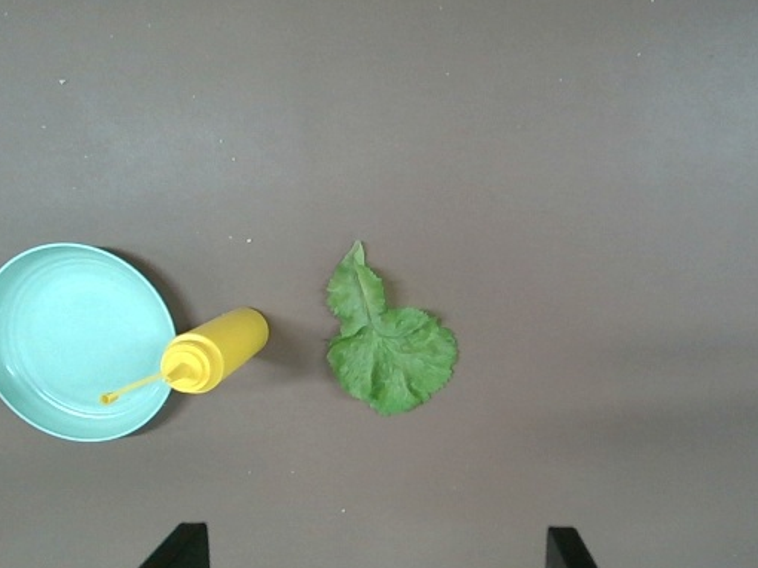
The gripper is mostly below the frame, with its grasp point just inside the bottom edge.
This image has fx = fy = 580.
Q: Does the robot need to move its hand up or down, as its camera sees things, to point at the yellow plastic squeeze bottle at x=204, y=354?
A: Up.
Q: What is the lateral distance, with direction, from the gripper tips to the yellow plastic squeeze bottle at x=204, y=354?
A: Left: 146 mm.
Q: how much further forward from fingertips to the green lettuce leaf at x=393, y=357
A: 404 mm.
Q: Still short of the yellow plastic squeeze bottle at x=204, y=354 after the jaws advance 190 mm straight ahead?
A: Yes.
